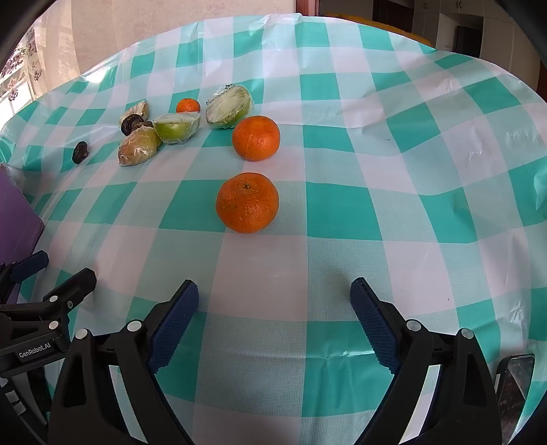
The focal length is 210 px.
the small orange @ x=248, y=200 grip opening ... 4.1cm
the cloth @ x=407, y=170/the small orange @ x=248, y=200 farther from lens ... the cloth
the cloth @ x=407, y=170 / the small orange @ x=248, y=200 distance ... 17.7cm
